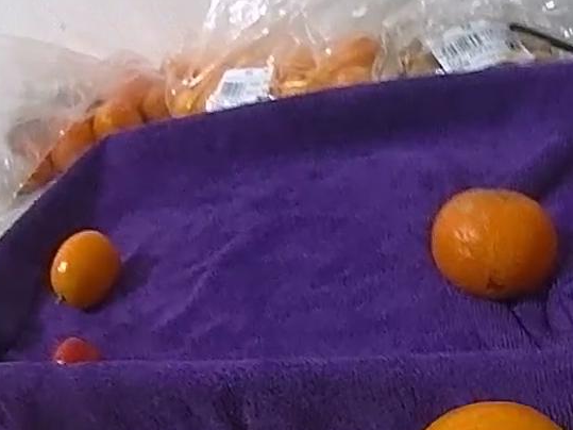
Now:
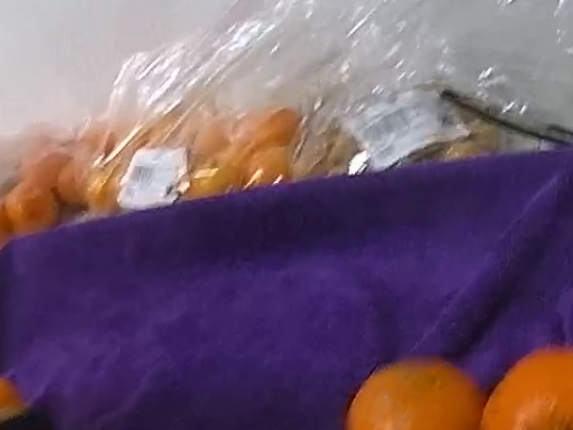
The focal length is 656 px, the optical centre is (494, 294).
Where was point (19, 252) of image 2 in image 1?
[112, 146]
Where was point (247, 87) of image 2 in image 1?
[333, 17]
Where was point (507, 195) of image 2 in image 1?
[568, 93]
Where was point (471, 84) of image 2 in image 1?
[536, 14]
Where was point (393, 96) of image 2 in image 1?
[468, 22]
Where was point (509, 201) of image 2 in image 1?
[570, 98]
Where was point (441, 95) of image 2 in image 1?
[509, 27]
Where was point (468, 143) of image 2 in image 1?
[534, 60]
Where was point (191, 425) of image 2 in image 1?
[282, 264]
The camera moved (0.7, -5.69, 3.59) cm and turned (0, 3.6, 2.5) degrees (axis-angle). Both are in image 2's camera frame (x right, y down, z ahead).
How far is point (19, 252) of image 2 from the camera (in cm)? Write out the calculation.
Match in image 1: (112, 146)
Lens distortion: too large to triangulate
Depth ≈ 29.2 cm
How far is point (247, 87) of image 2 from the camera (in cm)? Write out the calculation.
Match in image 1: (333, 17)
Lens distortion: too large to triangulate
Depth ≈ 36.4 cm
